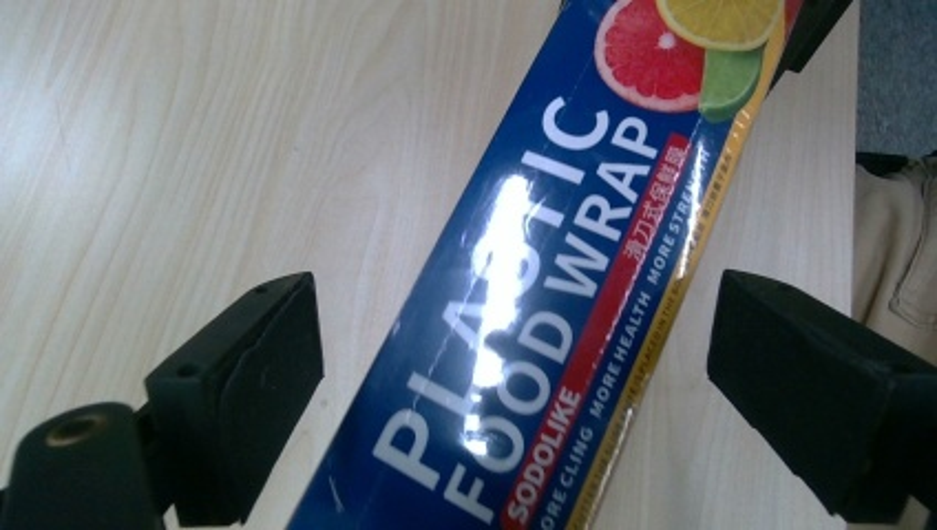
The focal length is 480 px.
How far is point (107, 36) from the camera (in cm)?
25.6
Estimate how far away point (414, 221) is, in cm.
23.4
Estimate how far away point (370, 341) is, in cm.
22.2
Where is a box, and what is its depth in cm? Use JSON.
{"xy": [531, 308], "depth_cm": 9.6}
